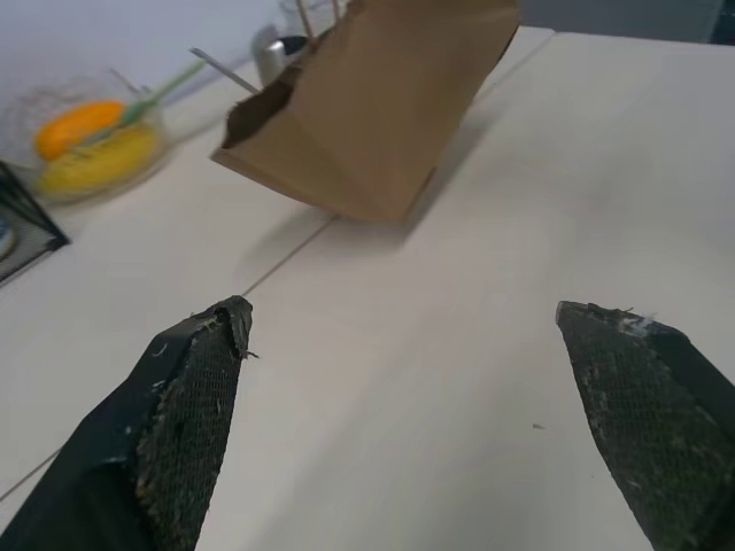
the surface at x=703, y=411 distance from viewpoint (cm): 6
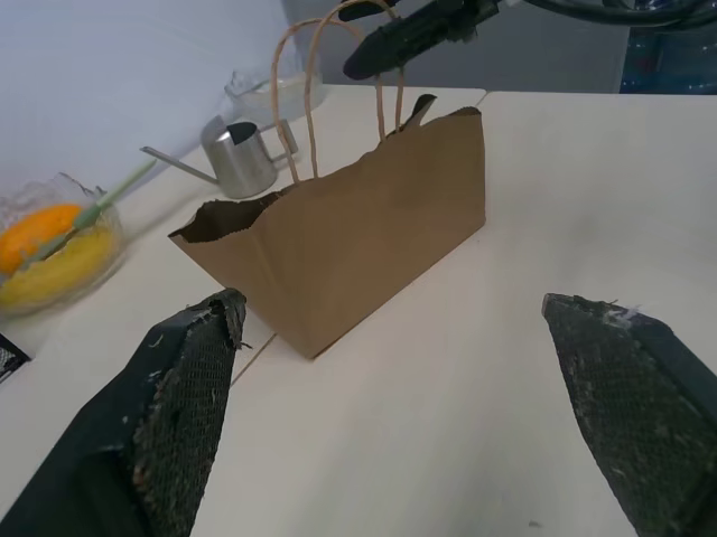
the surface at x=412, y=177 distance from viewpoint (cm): 32
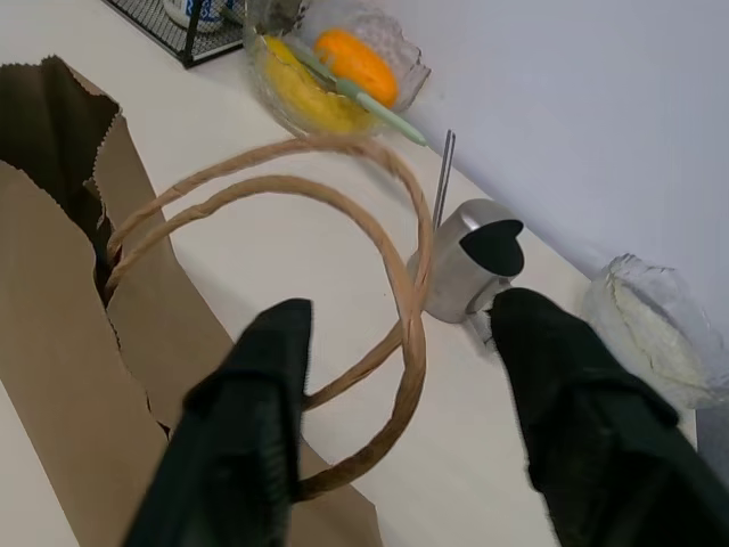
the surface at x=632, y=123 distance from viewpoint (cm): 49
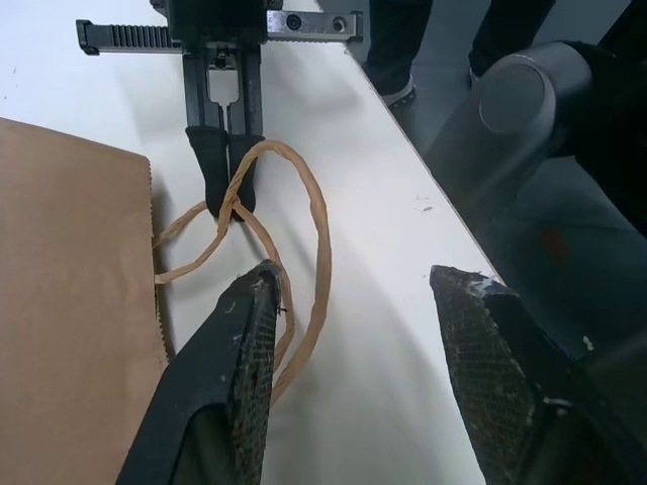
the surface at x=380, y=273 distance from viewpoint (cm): 17
